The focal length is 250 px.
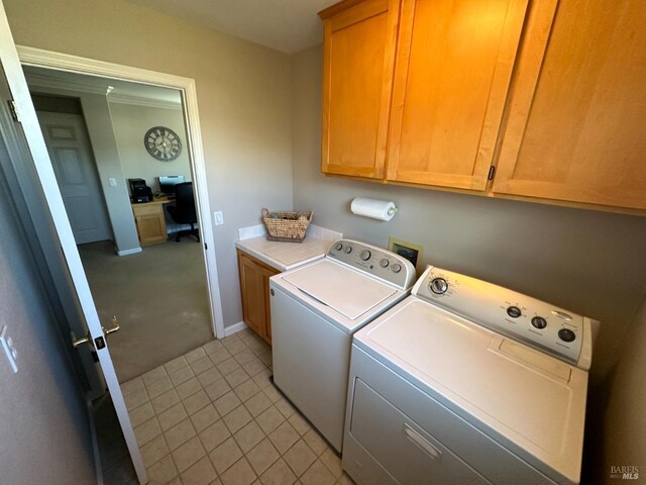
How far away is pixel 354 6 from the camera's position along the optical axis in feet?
4.09

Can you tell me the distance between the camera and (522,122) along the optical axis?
887mm

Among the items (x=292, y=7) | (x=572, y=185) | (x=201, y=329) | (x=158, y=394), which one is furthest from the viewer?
(x=201, y=329)

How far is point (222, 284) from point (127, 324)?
44.8 inches

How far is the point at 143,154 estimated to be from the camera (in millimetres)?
4660

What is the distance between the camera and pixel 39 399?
0.75 metres

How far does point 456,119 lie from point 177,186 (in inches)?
176

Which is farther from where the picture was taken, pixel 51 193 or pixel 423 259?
pixel 423 259

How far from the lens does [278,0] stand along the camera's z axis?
130 centimetres

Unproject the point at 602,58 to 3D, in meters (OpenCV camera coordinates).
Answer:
(0.81, -0.53, 0.74)

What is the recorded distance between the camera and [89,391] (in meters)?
1.67

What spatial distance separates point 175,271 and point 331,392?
10.2ft

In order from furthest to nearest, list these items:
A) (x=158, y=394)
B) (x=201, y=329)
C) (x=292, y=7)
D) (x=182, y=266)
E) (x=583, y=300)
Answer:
(x=182, y=266) > (x=201, y=329) > (x=158, y=394) > (x=292, y=7) > (x=583, y=300)

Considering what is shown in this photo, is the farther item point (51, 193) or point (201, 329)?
point (201, 329)

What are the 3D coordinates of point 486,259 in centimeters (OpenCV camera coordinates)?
(84, 9, 130)

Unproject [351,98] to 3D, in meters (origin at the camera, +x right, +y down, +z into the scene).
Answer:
(0.16, -0.78, 1.37)

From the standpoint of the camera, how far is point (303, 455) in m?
1.41

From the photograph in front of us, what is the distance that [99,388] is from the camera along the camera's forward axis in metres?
1.70

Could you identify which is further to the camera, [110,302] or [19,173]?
[110,302]

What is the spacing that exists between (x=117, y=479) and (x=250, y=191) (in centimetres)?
188

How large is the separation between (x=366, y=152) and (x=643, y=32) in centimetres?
93

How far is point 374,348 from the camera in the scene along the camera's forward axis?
0.99m

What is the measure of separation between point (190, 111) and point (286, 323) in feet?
4.97
